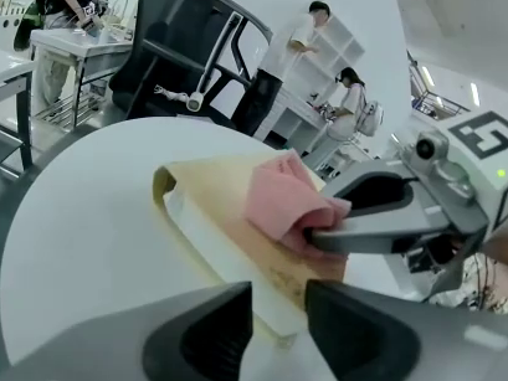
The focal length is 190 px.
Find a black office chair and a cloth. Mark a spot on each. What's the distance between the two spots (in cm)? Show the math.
Black office chair: pixel (184, 34), depth ≈ 77.4 cm
Cloth: pixel (285, 197), depth ≈ 11.5 cm
Gap across the image ≈ 97.2 cm
Depth gap = 77.4 − 11.5 = 65.9 cm
Total distance = √(gap across the image² + depth gap²) = √(97.2² + 65.9²) = 117.4 cm
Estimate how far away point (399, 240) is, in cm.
11.7
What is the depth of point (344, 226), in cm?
12.8
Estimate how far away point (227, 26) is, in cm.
95.2
